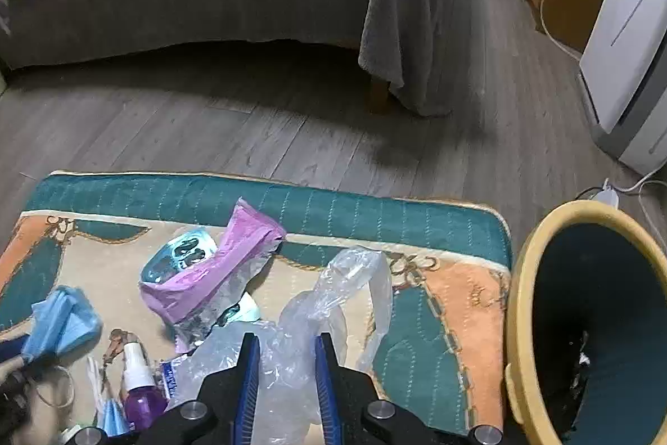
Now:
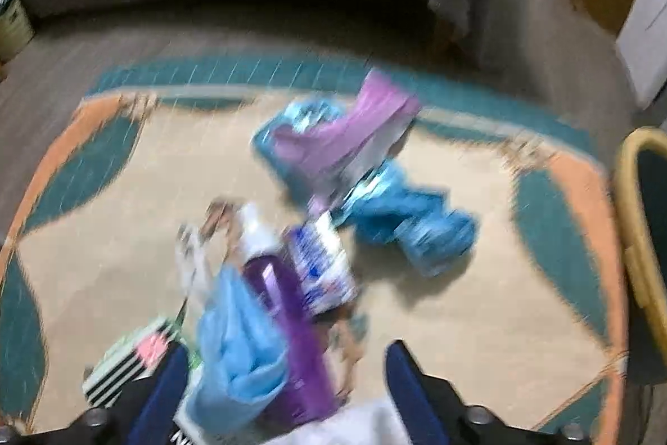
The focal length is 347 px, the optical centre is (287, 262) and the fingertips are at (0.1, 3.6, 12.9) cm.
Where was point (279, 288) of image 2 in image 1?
[149, 414]
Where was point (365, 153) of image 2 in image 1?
[218, 298]
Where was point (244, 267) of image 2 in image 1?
[126, 395]
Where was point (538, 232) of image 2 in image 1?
[404, 355]
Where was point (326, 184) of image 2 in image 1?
[185, 330]
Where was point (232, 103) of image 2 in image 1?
[131, 229]
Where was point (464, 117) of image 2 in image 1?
[336, 234]
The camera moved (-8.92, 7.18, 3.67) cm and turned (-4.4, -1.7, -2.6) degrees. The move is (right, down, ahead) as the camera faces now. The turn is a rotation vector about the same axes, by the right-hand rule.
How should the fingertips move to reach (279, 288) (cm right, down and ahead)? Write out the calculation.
In image 1: (149, 414)
Lens distortion: too large to triangulate
Estimated depth ≈ 18.0 cm
Right of the camera = (x − centre x) × depth ÷ focal length = (279 − 287) × 18.0 ÷ 347 = -0.4 cm
Down from the camera = (y − centre y) × depth ÷ focal length = (288 − 262) × 18.0 ÷ 347 = 1.3 cm
From the fingertips = (right, down, depth) − fingertips = (-0.4, 1.3, 18.0) − (0.1, 3.6, 12.9) = (-0.5, -2.3, 5.1) cm
Between the fingers? no
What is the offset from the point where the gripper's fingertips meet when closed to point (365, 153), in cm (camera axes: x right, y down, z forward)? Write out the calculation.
In image 1: (218, 298)
Lens distortion: small
With the camera's turn undone = (218, 298) rotated by (4.4, 1.7, 2.6) degrees = (228, 268)
Parallax in x = 228 − 365 = -137 px
Pixels from centre = 228 − 287 = -59 px
Depth = (focal length × move right − pixels from centre × move ahead) ÷ parallax = (347 × (-8.92) − (-59) × 3.67) ÷ (-137) = (-3095.24 − (-216.53)) ÷ (-137) = -2878.71 ÷ (-137) = 21.0 cm
Right of the camera ≈ 5.0 cm
Down from the camera ≈ -6.9 cm
From the fingertips = (right, down, depth) − fingertips = (5.0, -6.9, 21.0) − (0.1, 3.6, 12.9) = (4.9, -10.5, 8.1) cm
Between the fingers? no
